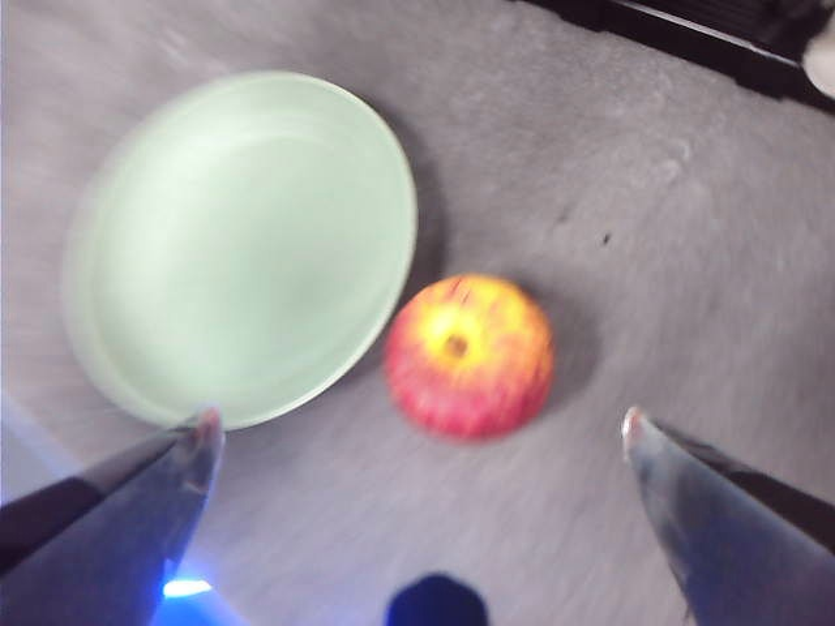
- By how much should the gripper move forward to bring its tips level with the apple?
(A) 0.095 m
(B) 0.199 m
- A
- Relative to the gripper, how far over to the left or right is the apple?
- Right by 0.017 m.
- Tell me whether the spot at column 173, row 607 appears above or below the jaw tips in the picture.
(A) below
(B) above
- A
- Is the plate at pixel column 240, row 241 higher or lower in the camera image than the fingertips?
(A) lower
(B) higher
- B
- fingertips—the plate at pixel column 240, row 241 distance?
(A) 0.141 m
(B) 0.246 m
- B
